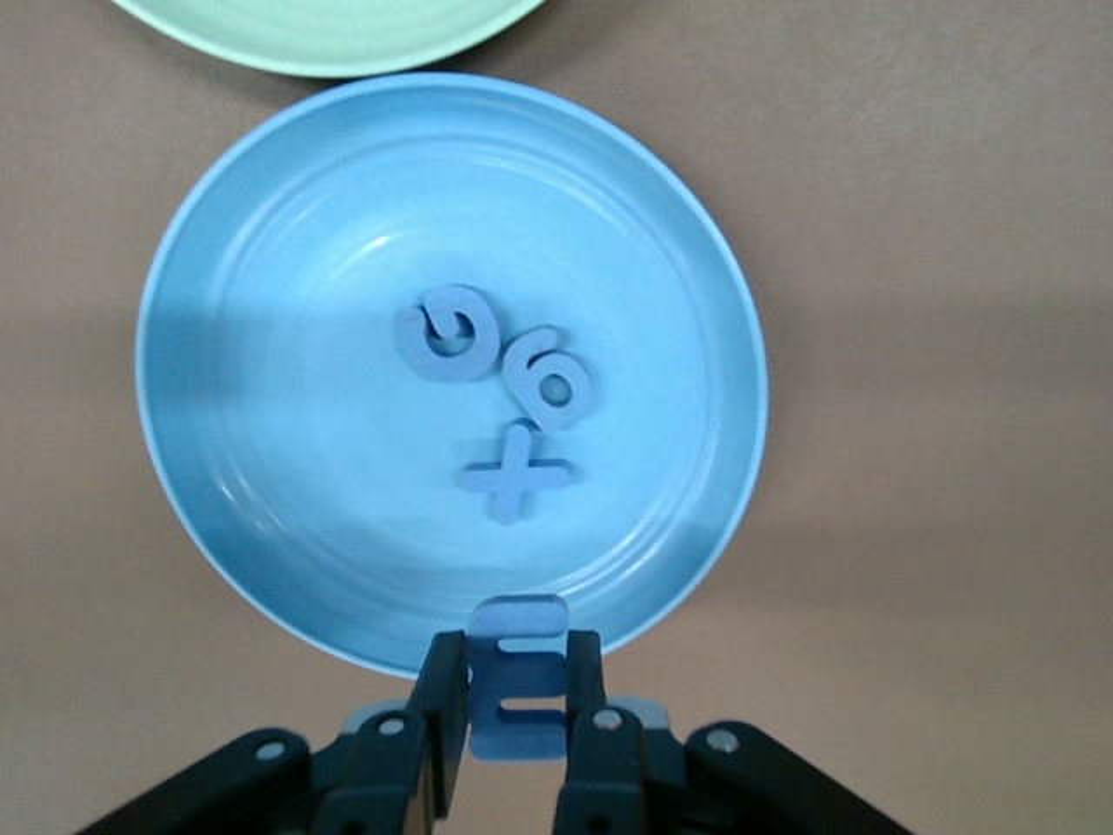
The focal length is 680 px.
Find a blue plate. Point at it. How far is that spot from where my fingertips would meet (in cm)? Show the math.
Where the fingertips would meet: pixel (515, 665), depth ≈ 16.4 cm
Blue plate: pixel (326, 468), depth ≈ 24.1 cm
Ahead = object depth - fingertip depth = 24.1 - 16.4 = 7.7 cm
Right of the fingertips ≈ -7.3 cm
Down from the fingertips ≈ -4.2 cm
Total distance = sqrt(ahead^2 + right^2 + down^2) = sqrt(7.7^2 + (-7.3)^2 + (-4.2)^2) = 11.4 cm
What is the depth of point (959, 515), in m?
0.25
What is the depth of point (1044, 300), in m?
0.23
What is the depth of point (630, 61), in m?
0.21
